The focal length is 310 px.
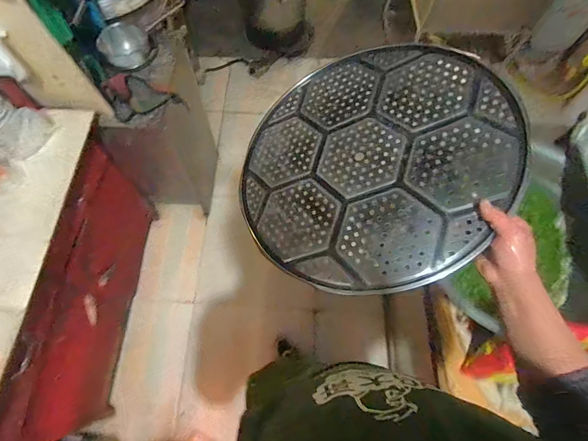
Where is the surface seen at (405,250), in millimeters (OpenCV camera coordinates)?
(186, 52, 537)

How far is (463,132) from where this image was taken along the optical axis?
0.571 meters

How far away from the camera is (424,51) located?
2.192 feet

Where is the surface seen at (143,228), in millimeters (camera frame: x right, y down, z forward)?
(-791, 45, 1604)

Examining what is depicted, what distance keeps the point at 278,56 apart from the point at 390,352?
6.649 ft

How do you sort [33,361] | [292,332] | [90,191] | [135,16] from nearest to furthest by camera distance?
[33,361], [90,191], [135,16], [292,332]

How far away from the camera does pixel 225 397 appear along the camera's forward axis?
5.392 feet

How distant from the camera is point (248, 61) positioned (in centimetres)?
227.6

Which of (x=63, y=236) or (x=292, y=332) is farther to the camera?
(x=292, y=332)

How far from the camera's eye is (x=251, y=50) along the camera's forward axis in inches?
87.65

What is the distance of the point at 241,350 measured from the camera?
1789 millimetres

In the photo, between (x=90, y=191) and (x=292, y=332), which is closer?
(x=90, y=191)

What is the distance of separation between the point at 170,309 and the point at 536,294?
1608 millimetres

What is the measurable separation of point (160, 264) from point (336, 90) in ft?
4.478

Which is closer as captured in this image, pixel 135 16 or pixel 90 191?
pixel 90 191

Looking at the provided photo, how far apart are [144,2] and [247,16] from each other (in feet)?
3.065

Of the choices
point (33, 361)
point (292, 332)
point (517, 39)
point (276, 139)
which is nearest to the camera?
point (276, 139)

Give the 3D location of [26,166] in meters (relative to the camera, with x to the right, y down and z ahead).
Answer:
(-0.792, -0.157, 0.891)

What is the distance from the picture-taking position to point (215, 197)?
1.849 meters

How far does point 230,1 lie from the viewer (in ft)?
6.655

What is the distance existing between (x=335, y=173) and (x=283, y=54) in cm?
194.7

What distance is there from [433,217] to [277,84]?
2.109 m

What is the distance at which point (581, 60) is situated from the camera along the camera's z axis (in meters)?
2.056
